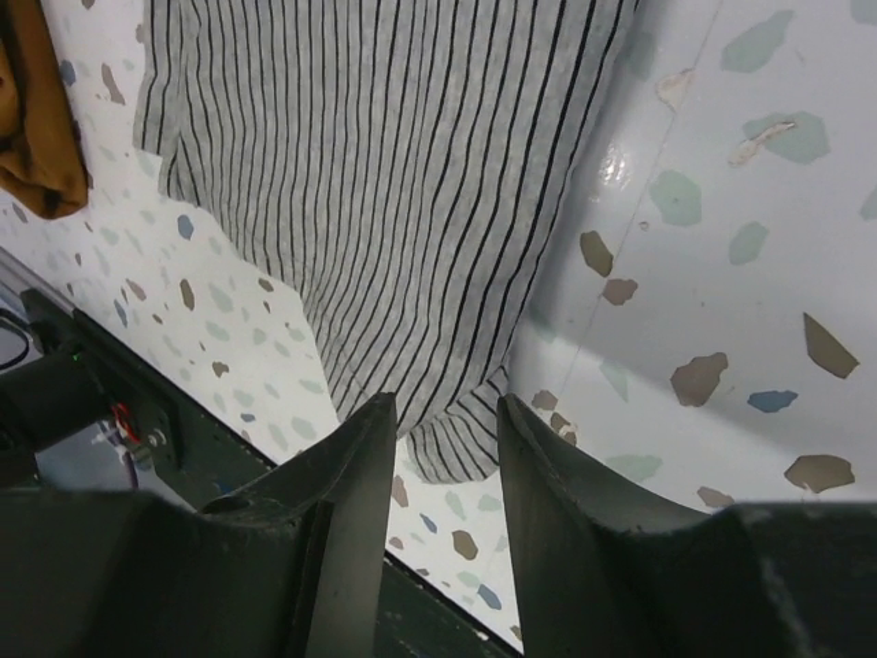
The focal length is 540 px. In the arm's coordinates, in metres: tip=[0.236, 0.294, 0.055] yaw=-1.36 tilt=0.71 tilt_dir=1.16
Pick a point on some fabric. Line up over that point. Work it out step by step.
Fabric: at (378, 150)
Spot straight below the gripper: (515, 343)
Error right in the picture ≈ -0.054 m
Error up in the picture ≈ 0.057 m
Picture right, in the arm's axes = (cos(yaw), sin(yaw)) = (cos(-1.36), sin(-1.36)) = (0.209, -0.978)
Picture up, in the arm's axes = (-sin(yaw), cos(yaw)) = (0.978, 0.209)
Move = error right · picture right + error up · picture up = -0.054 · (0.209, -0.978) + 0.057 · (0.978, 0.209) = (0.044, 0.065) m
Target = tip + move = (0.236, 0.294) + (0.044, 0.065) = (0.280, 0.359) m
Distance to move = √(0.044² + 0.065²) = 0.078 m
Lined up to begin with (within 0.02 m)? 0.078 ≥ 0.02, so no
